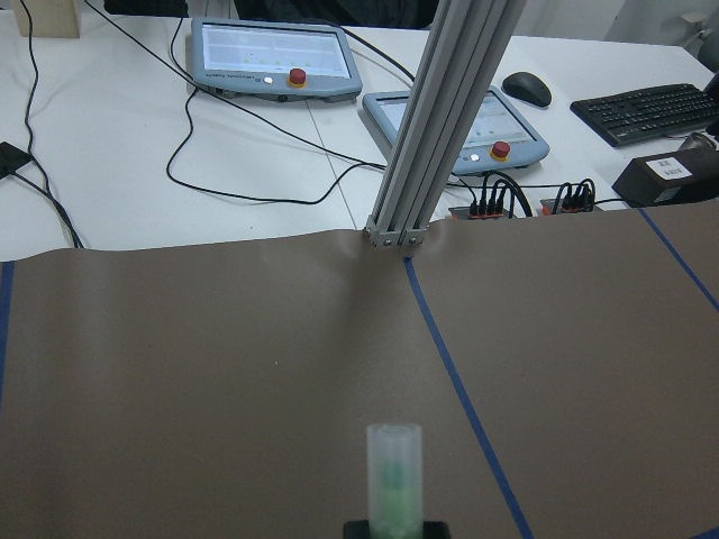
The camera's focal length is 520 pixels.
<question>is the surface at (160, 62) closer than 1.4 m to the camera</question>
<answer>Yes</answer>
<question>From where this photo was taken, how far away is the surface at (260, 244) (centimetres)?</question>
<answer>I'd say 57.5 cm.</answer>
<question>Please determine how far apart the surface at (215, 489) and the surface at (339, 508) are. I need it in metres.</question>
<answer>~0.100 m</answer>
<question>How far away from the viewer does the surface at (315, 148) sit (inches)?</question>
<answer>Its depth is about 34.1 in.</answer>
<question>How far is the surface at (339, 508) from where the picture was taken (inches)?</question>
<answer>Roughly 16.6 in from the viewpoint.</answer>
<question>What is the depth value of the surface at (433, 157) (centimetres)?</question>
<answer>It's 51.9 cm away.</answer>
